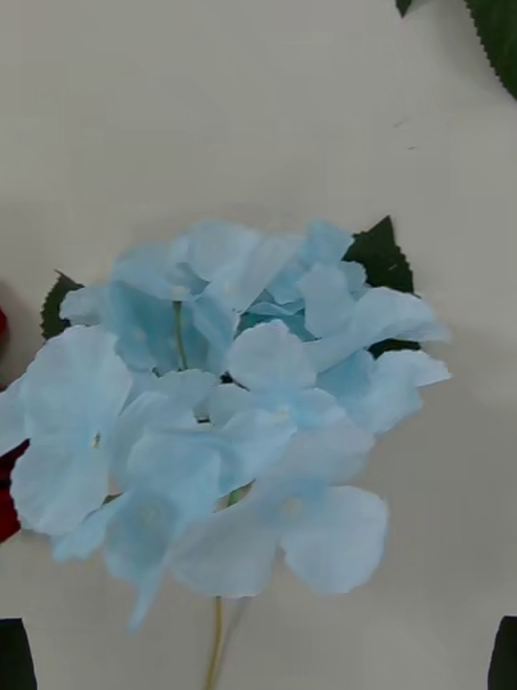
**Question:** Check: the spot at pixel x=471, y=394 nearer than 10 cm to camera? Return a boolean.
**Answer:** False

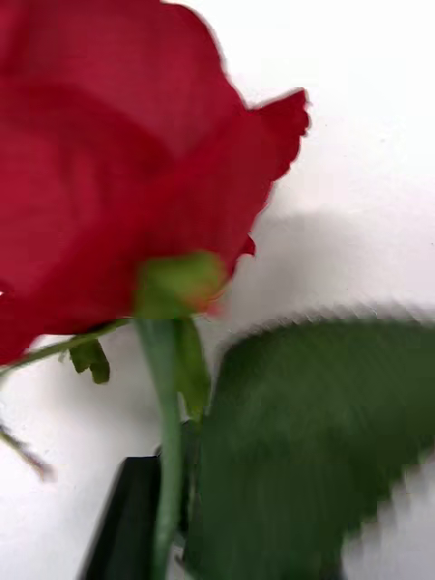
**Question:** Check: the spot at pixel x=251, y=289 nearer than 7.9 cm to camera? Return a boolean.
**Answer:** False

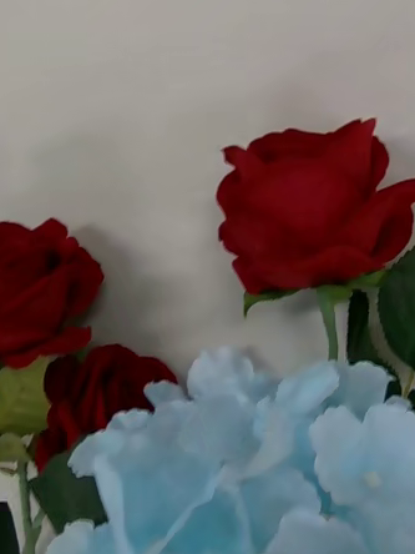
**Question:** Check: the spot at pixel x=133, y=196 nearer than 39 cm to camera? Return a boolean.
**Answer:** True

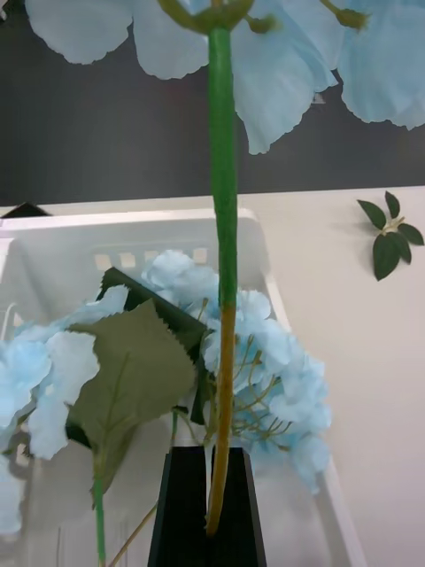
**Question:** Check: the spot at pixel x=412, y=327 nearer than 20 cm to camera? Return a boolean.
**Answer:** False

